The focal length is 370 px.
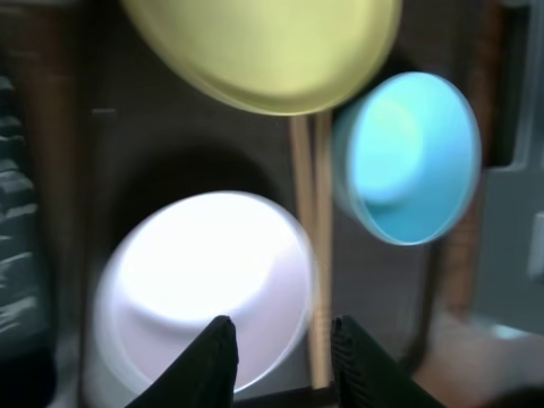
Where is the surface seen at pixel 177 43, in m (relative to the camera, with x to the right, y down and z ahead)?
(-0.054, -0.092, 0.212)

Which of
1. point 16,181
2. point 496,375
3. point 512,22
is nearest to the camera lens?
point 16,181

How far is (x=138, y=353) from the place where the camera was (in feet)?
0.668

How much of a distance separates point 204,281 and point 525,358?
16.51 inches

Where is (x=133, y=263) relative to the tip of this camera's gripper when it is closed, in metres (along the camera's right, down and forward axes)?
(-0.082, 0.001, 0.122)

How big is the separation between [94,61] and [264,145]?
11.4cm

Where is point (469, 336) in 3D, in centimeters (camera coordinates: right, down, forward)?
(21.1, 14.1, 38.4)

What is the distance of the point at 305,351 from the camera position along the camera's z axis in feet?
0.965

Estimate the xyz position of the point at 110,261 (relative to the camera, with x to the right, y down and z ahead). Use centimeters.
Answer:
(-9.8, 3.5, 22.4)

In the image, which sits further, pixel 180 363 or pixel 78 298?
pixel 78 298

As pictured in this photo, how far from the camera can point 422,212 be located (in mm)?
288

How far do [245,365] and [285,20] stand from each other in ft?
0.740

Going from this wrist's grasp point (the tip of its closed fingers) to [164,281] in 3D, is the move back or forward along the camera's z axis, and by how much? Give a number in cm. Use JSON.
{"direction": "forward", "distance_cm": 14.2}

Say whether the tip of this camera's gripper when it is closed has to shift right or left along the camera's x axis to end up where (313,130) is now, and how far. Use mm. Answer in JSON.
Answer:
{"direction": "right", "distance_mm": 29}

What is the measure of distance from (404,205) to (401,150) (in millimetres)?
46

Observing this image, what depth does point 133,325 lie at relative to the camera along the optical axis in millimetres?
212

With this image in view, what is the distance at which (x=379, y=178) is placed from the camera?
11.78 inches

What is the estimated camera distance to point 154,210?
0.231m

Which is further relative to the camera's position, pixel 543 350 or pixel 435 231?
pixel 543 350

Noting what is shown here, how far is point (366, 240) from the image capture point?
306 millimetres

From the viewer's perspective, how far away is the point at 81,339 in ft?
0.729

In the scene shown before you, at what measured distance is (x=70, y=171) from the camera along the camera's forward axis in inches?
8.21

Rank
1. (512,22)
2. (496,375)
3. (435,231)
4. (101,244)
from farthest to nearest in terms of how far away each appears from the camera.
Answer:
(496,375), (512,22), (435,231), (101,244)

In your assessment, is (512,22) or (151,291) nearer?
(151,291)

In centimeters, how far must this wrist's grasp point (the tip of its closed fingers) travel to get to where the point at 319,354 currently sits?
22.2

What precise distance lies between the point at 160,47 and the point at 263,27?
73mm

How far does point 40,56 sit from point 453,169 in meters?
0.286
